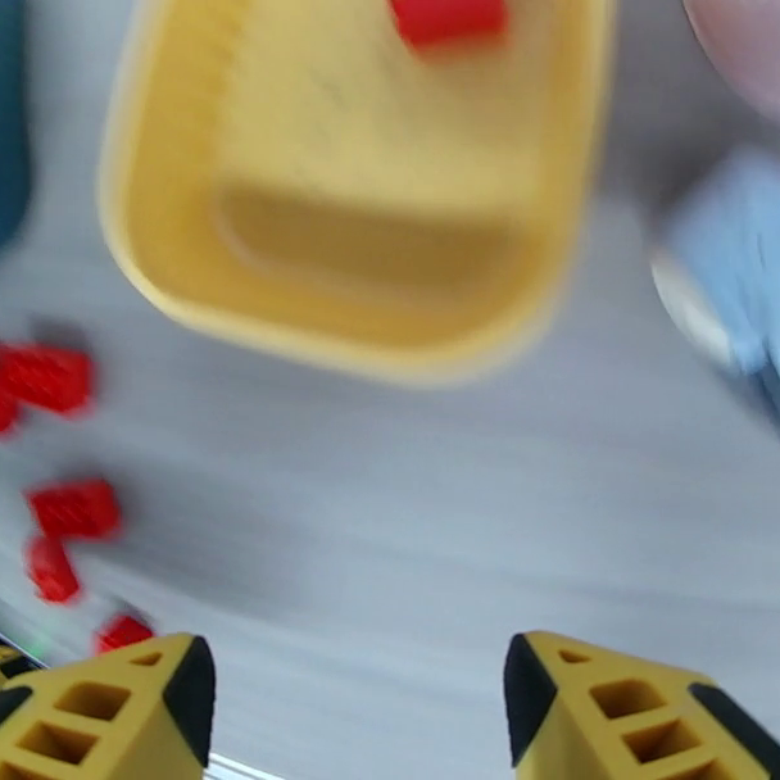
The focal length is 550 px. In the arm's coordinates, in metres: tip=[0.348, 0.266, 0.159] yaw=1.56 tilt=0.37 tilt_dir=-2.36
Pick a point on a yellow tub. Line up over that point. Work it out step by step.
Yellow tub: pixel (331, 196)
Spot straight below the gripper: (466, 441)
Offset right in the picture ≈ -0.056 m
Offset up in the picture ≈ 0.102 m
Picture right, in the arm's axes = (cos(yaw), sin(yaw)) = (cos(1.56), sin(1.56)) = (0.011, 1.000)
Picture up, in the arm's axes = (-sin(yaw), cos(yaw)) = (-1.000, 0.011)
Move = offset right × picture right + offset up × picture up = -0.056 × (0.011, 1.000) + 0.102 × (-1.000, 0.011) = (-0.103, -0.055) m
New position = tip + move = (0.348, 0.266) + (-0.103, -0.055) = (0.245, 0.211) m
Length of the move = √((-0.103)² + (-0.055)²) = 0.117 m
Lined up before moving (within 0.02 m)? 0.117 ≥ 0.02, so no
